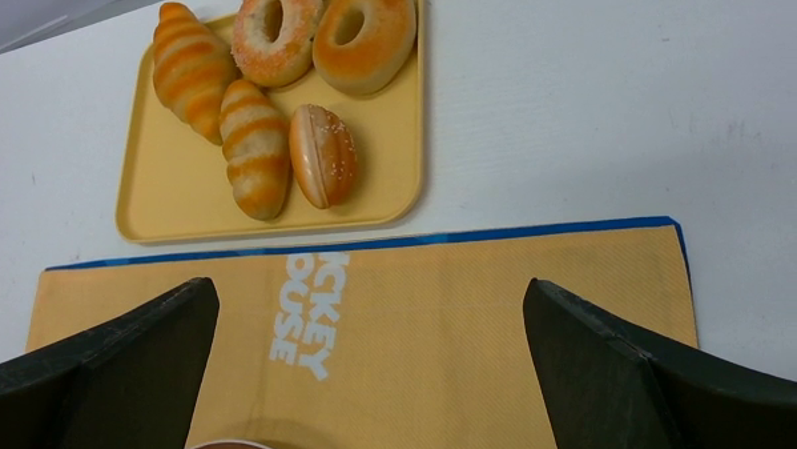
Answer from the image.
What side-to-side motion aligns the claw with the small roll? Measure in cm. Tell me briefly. Roughly 3.3 cm left.
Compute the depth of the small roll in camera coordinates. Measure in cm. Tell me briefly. Looks like 37.4 cm.
